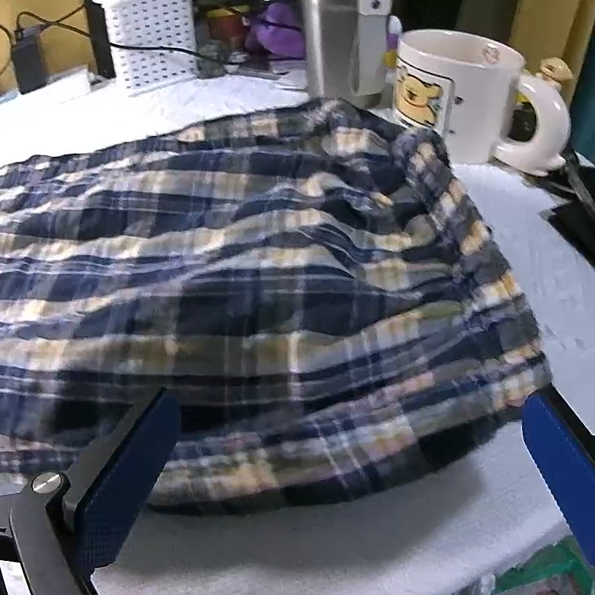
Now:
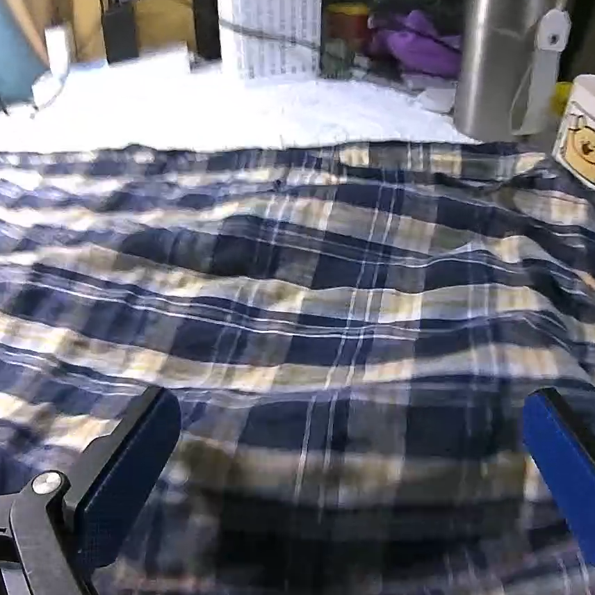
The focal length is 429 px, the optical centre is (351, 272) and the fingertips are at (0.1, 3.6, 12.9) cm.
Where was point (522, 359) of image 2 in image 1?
[277, 256]
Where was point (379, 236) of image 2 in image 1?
[201, 191]
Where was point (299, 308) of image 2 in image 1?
[137, 253]
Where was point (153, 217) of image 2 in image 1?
[44, 208]
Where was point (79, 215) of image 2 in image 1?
out of view
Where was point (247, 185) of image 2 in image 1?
[112, 172]
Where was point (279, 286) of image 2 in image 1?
[124, 239]
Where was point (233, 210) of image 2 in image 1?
[95, 190]
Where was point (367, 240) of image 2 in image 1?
[191, 195]
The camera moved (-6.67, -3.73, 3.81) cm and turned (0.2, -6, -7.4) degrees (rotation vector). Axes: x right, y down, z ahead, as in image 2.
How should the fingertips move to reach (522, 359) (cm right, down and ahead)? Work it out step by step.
Match in image 1: (277, 256)
Lens distortion: large, but it has little effect on this depth
Without the rotation = (277, 256) rotated by (-0.2, 6, 7.4) degrees = (325, 251)
Shift in x = 325 - 522 = -197 px
Pixels from centre = 325 - 351 = -26 px
Depth = (focal length * move right - pixels from centre * move ahead) / shift = (429 * (-6.67) - (-26) * 3.81) / (-197) = (-2861.43 - (-99.06)) / (-197) = -2762.37 / (-197) = 14.0 cm
Right of the camera: about 6.0 cm
Down from the camera: about 3.1 cm
From the fingertips = (right, down, depth) - fingertips = (6.0, 3.1, 14.0) - (0.1, 3.6, 12.9) = (5.9, -0.5, 1.1) cm
Between the fingers? no
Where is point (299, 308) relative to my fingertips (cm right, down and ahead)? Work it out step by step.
Match in image 1: (137, 253)
Lens distortion: too large to triangulate
Estimated depth: about 17.9 cm
Right of the camera = (x - centre x) * depth / focal length = (299 - 351) * 17.9 / 429 = -2.2 cm
Down from the camera = (y - centre y) * depth / focal length = (308 - 272) * 17.9 / 429 = 1.5 cm
From the fingertips = (right, down, depth) - fingertips = (-2.2, 1.5, 17.9) - (0.1, 3.6, 12.9) = (-2.3, -2.1, 5.0) cm
Between the fingers? no
